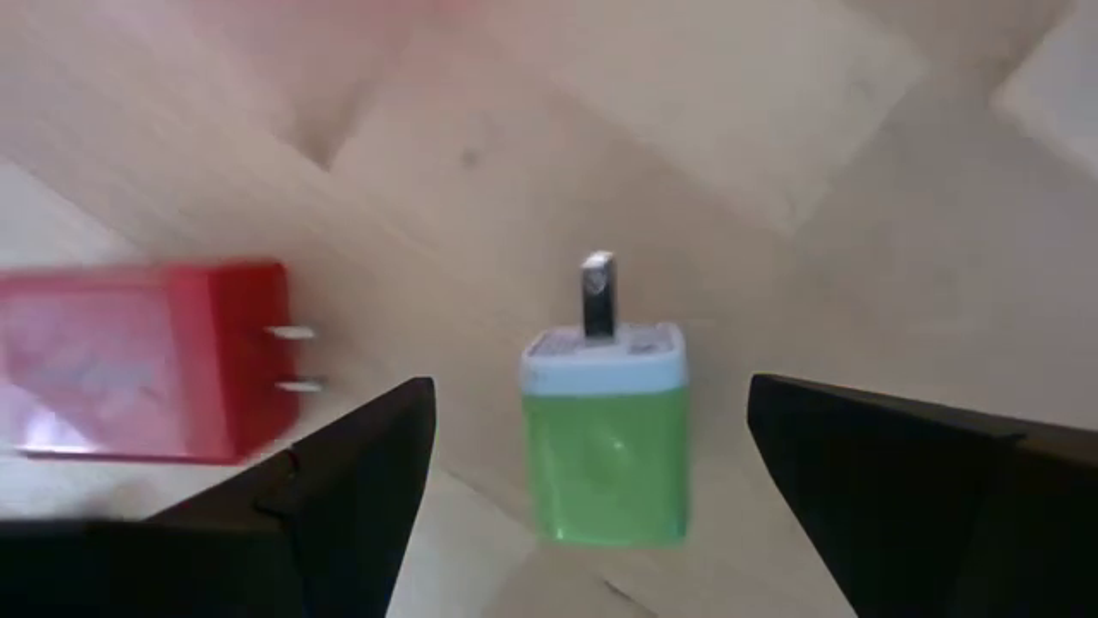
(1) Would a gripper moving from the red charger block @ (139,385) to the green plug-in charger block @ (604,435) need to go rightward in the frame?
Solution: yes
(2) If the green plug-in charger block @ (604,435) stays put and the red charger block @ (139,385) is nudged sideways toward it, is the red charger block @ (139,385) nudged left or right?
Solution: right
